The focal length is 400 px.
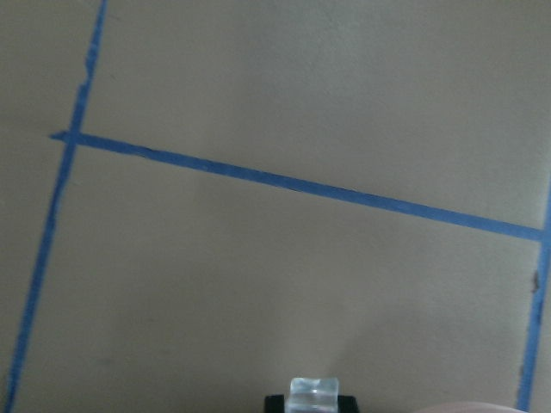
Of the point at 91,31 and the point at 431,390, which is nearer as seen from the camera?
the point at 431,390

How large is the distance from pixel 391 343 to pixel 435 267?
7.2 centimetres

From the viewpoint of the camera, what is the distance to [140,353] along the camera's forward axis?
0.32 meters

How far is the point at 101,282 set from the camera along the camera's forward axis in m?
0.33

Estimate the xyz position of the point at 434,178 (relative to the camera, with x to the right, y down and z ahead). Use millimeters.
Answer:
(132, -22, 332)

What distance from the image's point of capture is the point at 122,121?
13.20 inches

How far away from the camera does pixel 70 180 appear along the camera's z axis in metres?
0.33

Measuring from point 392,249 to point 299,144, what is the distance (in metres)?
0.12

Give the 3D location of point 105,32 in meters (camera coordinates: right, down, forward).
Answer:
(-0.147, -0.149, 0.341)

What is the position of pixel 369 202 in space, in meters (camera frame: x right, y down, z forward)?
(0.077, -0.002, 0.330)

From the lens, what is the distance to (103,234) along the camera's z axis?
0.33 metres

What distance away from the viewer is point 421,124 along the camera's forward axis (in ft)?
1.10

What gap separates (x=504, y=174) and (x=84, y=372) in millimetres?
382

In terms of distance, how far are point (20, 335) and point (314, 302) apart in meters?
0.24

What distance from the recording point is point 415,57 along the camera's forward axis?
33.9 centimetres

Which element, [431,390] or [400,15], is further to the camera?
[400,15]

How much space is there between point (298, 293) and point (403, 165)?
0.452ft

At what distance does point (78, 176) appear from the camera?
33.2cm

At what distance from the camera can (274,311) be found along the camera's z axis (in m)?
0.33

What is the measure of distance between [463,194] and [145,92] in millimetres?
281
